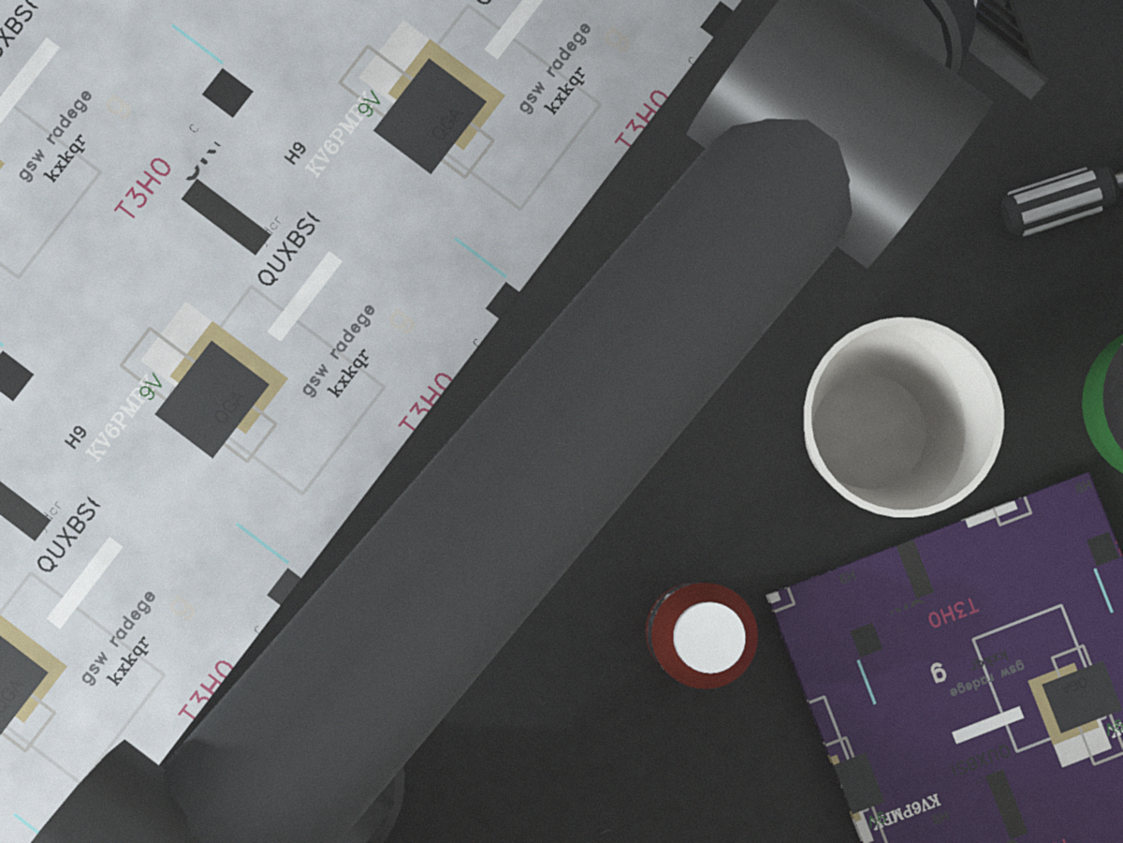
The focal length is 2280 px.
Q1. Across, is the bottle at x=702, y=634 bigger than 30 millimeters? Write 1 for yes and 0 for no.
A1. 1

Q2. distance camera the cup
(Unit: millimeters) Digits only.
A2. 1080

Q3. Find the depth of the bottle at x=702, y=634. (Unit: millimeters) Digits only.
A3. 980

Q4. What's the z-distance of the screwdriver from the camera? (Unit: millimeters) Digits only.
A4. 1070

